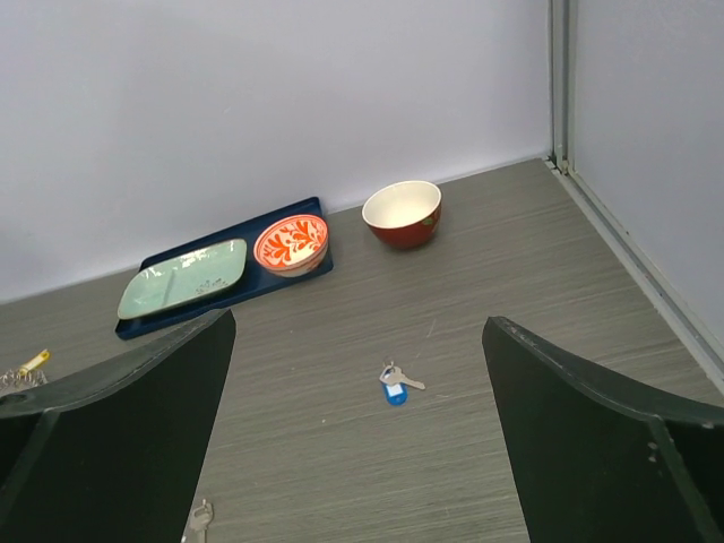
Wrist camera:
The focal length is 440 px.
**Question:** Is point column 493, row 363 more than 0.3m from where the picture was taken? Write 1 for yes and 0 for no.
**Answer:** 0

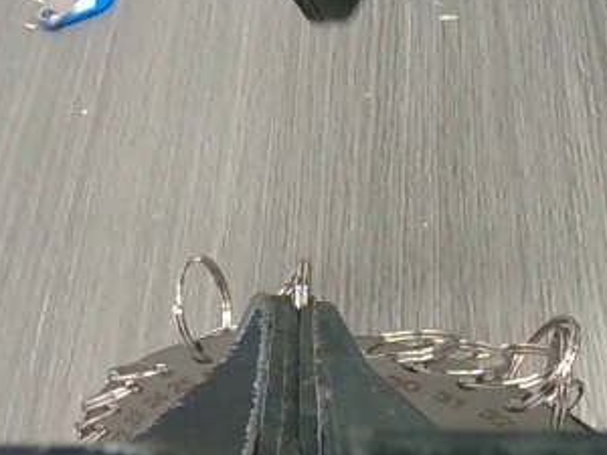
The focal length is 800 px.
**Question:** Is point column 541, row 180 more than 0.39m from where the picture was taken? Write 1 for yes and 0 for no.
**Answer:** 0

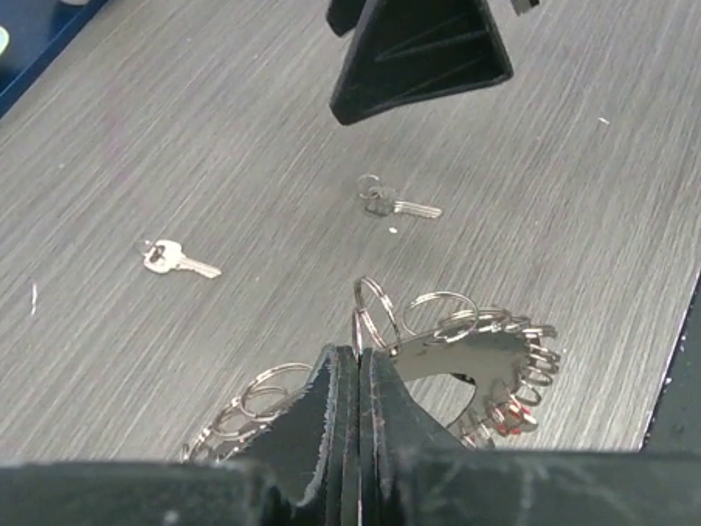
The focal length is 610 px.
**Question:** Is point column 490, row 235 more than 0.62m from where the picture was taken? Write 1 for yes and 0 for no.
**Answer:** 0

